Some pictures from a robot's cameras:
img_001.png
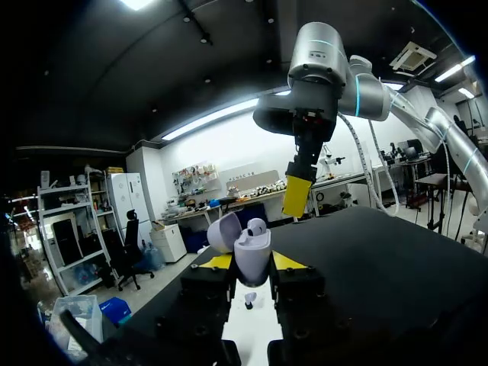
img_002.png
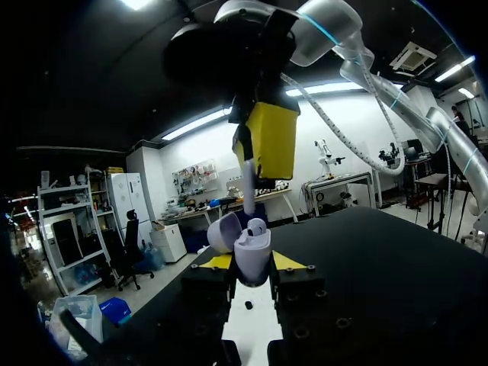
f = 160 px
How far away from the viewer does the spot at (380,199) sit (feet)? 7 feet
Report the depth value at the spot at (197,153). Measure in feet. 11 feet
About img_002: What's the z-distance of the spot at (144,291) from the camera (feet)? 5 feet
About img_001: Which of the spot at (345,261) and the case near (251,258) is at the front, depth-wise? The case near (251,258)
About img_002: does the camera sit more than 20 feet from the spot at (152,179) No
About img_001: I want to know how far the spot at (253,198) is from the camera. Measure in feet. 9 feet
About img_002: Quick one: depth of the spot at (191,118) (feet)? 10 feet
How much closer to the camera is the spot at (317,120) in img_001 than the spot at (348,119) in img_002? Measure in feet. 8 feet
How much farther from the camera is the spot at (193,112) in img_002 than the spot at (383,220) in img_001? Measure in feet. 8 feet
